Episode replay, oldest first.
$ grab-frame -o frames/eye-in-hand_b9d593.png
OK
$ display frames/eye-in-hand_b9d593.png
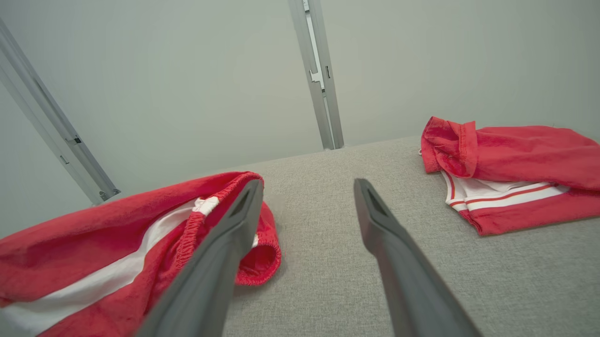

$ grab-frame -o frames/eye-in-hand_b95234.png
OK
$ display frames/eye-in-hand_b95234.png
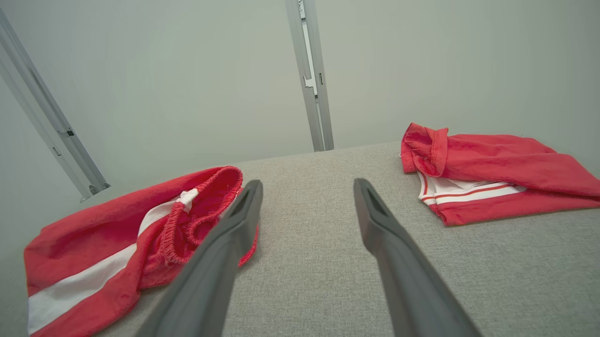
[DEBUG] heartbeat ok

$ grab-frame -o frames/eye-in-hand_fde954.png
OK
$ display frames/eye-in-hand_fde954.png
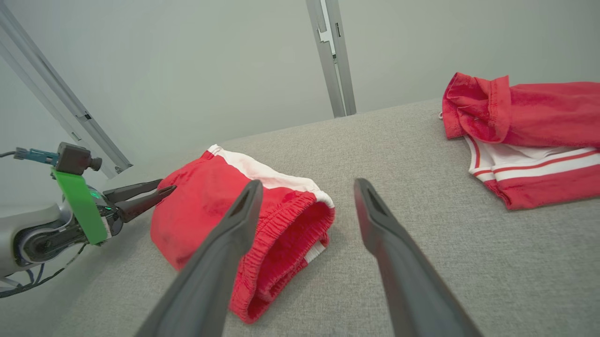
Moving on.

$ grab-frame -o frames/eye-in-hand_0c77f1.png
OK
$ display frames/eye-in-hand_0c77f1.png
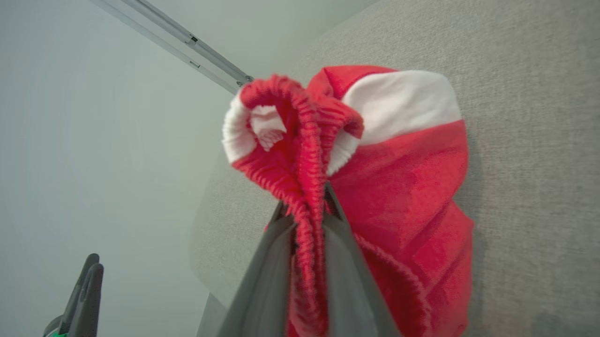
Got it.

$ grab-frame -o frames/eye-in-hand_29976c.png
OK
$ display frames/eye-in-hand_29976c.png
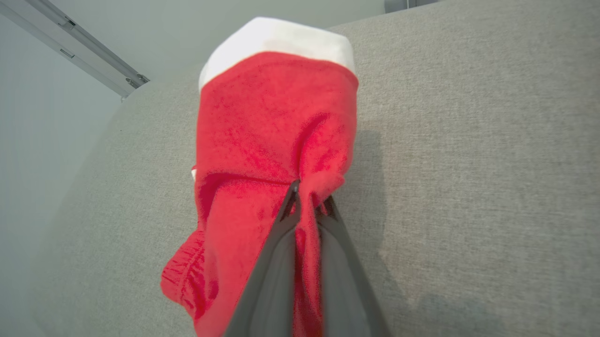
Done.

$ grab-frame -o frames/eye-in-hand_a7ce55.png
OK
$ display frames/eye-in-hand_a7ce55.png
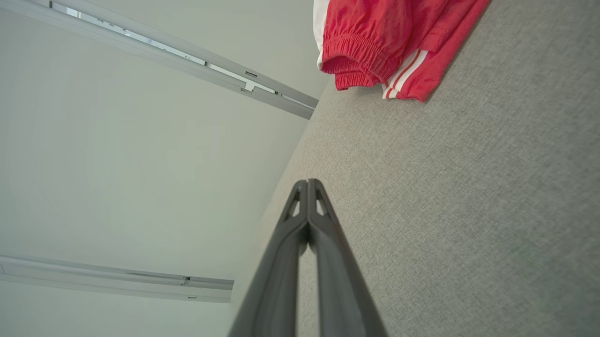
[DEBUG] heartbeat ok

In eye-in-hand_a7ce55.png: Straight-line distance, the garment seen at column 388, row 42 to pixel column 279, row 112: 58.7 centimetres.
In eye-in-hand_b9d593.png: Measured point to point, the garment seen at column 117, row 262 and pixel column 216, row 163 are 66.6 centimetres apart.
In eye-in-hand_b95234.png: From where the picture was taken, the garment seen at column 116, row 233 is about 27.3 centimetres away.
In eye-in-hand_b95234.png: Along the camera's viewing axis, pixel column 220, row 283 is 6.5 centimetres out.
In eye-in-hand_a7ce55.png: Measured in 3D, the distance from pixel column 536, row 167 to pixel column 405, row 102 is 11.9 centimetres.
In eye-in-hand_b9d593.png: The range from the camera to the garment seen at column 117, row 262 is 24.3 centimetres.
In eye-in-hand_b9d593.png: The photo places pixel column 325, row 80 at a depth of 69.2 centimetres.
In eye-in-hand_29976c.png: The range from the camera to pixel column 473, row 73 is 18.1 centimetres.
